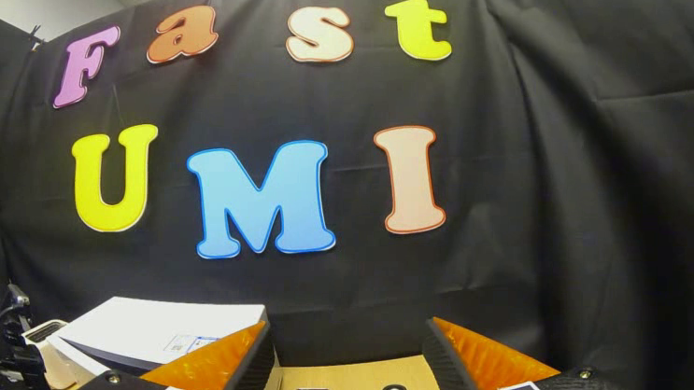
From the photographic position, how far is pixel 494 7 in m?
0.74

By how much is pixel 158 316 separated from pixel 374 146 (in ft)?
2.18

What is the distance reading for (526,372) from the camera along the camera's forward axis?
0.08 m

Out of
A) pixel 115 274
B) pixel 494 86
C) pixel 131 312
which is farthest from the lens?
pixel 494 86

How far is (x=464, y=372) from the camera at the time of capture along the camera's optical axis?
87 millimetres

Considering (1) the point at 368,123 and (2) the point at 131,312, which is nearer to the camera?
(2) the point at 131,312

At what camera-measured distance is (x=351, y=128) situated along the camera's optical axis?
0.72 metres

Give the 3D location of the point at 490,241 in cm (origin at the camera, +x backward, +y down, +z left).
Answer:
(-73.8, 14.1, -39.0)

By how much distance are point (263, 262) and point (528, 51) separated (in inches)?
39.06

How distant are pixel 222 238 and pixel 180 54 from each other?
58.9 cm

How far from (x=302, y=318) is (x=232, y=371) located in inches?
25.67

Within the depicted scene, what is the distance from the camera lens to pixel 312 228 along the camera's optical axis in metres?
0.70

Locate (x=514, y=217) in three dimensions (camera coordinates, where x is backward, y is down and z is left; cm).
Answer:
(-72.8, 6.9, -45.8)

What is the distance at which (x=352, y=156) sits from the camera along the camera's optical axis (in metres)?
0.72

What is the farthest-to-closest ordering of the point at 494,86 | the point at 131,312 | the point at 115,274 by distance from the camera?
the point at 494,86
the point at 115,274
the point at 131,312

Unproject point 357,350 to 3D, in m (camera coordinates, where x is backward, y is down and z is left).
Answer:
(-0.685, 0.459, -0.027)

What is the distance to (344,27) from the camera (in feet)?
2.41

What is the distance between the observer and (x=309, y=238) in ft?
2.29

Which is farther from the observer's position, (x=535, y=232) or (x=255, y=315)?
(x=535, y=232)

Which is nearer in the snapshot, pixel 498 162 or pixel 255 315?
pixel 255 315

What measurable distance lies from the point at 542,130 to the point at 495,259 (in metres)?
0.42

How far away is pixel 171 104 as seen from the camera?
0.66 metres

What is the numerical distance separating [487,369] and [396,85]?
774mm
